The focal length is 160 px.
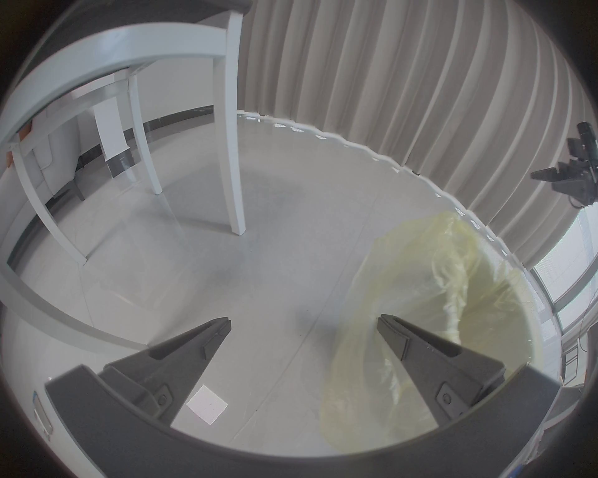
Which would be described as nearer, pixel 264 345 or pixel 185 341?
pixel 185 341

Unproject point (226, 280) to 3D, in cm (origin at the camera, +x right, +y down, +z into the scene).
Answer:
(-14.8, 8.4, 30.9)

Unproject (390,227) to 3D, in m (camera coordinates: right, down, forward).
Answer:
(0.318, -0.041, 0.509)

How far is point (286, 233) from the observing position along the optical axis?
41.7cm

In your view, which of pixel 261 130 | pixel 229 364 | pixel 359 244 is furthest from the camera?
pixel 261 130

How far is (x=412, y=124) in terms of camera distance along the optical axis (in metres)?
0.756

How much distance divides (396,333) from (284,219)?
401 mm

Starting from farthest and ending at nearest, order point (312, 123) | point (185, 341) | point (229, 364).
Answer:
point (312, 123) → point (229, 364) → point (185, 341)

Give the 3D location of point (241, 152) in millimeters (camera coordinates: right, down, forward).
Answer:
(-279, -433, 712)

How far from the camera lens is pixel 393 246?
17.63 inches

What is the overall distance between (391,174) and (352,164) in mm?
267

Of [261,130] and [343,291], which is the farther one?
[261,130]

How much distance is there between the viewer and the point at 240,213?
13.68 inches

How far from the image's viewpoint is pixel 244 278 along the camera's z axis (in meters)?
0.320

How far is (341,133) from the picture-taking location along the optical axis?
3.523 feet

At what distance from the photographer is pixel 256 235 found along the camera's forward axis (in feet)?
1.299

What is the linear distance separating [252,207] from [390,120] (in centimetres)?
105.3

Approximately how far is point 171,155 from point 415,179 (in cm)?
147.5

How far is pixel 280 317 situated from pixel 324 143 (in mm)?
1096

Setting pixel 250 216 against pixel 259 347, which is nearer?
pixel 259 347

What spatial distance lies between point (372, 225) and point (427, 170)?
92.3 cm

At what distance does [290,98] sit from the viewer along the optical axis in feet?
3.477

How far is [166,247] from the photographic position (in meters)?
0.325
